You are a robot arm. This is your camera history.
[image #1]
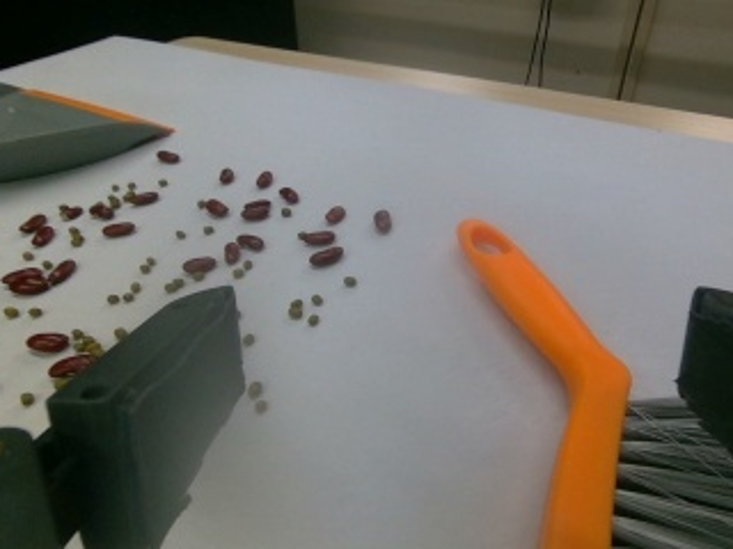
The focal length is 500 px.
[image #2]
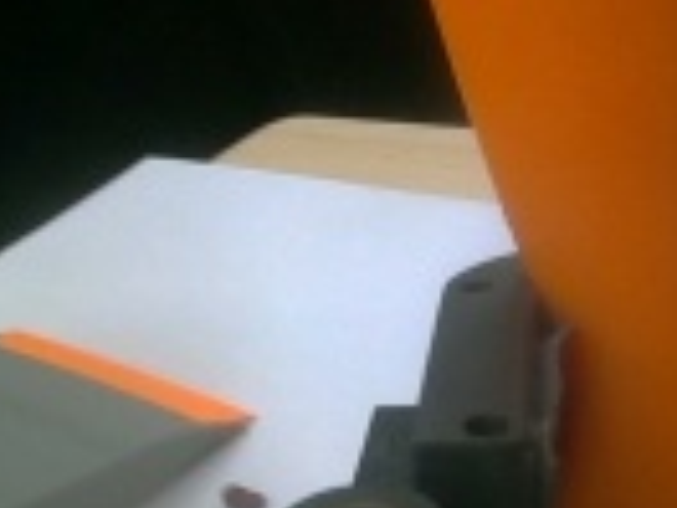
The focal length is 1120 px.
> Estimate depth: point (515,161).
Measured from the camera, point (515,161) is 8.8 centimetres away.
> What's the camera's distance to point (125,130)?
The camera depth at point (125,130) is 116.8 centimetres.
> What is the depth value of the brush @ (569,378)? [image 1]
Seen from the camera, the brush @ (569,378) lies at a depth of 17.0 centimetres.
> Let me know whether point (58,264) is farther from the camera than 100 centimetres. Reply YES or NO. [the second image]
NO
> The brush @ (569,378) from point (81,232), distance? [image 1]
Between the brush @ (569,378) and point (81,232), the distance is 25.7 centimetres.
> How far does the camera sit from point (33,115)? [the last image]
Relative to the camera, point (33,115) sits at a depth of 110.4 centimetres.
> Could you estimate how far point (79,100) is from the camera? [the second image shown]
Point (79,100) sits 113.5 centimetres from the camera.
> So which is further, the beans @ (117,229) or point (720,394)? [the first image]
Of the beans @ (117,229) and point (720,394), the more remote from the camera is the beans @ (117,229).
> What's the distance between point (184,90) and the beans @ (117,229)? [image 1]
The distance of point (184,90) from the beans @ (117,229) is about 22.4 centimetres.
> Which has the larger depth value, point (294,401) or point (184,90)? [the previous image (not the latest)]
Of point (294,401) and point (184,90), the one farther from the camera is point (184,90).
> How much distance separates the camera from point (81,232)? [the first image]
Point (81,232) has a depth from the camera of 28.1 centimetres.
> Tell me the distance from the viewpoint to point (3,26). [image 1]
The photo places point (3,26) at a depth of 82.5 centimetres.
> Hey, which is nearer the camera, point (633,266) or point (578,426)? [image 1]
For point (633,266) versus point (578,426), closer to the camera is point (578,426).
